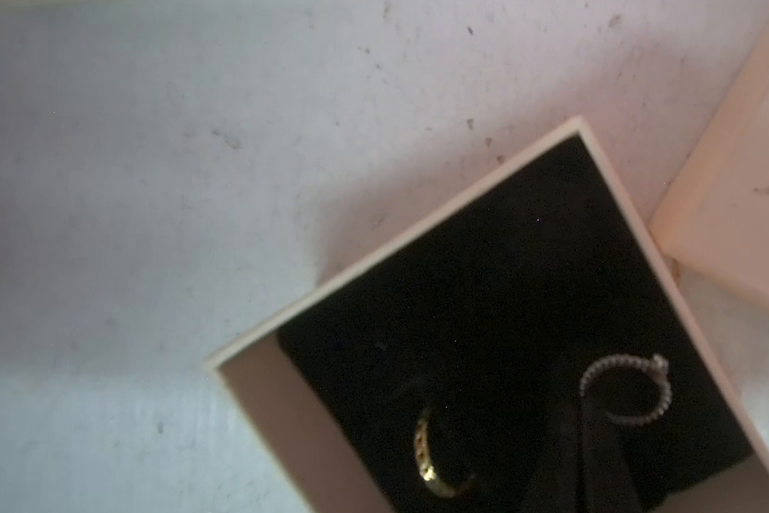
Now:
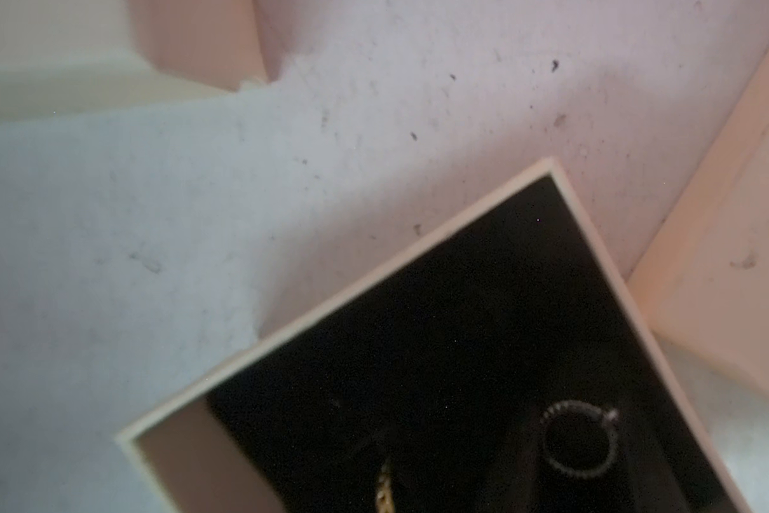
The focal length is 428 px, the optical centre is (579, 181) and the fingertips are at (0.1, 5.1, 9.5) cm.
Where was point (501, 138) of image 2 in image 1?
[554, 36]
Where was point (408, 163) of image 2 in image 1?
[463, 57]
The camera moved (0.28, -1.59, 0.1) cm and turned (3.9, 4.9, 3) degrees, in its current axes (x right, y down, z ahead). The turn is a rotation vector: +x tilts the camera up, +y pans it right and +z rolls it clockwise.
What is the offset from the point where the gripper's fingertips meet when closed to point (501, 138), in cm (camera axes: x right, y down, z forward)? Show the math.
In image 1: (554, 36)
Lens distortion: small, but non-square pixels can throw off triangulation
Depth ≈ 10.8 cm
Right of the camera = (x − centre x) × depth ÷ focal length = (501 − 579) × 10.8 ÷ 428 = -2.0 cm
Down from the camera = (y − centre y) × depth ÷ focal length = (138 − 181) × 10.8 ÷ 428 = -1.1 cm
Offset = (right, down, depth) − fingertips = (-2.0, -1.1, 10.8) − (0.1, 5.1, 9.5) = (-2.1, -6.2, 1.3) cm
Would the fingertips close on that exact spot? no
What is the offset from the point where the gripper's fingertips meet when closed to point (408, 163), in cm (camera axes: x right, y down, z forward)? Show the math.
In image 1: (463, 57)
Lens distortion: small, but non-square pixels can throw off triangulation
Depth ≈ 10.6 cm
Right of the camera = (x − centre x) × depth ÷ focal length = (408 − 579) × 10.6 ÷ 428 = -4.2 cm
Down from the camera = (y − centre y) × depth ÷ focal length = (163 − 181) × 10.6 ÷ 428 = -0.4 cm
Offset = (right, down, depth) − fingertips = (-4.2, -0.4, 10.6) − (0.1, 5.1, 9.5) = (-4.3, -5.5, 1.1) cm
Would the fingertips close on that exact spot? no
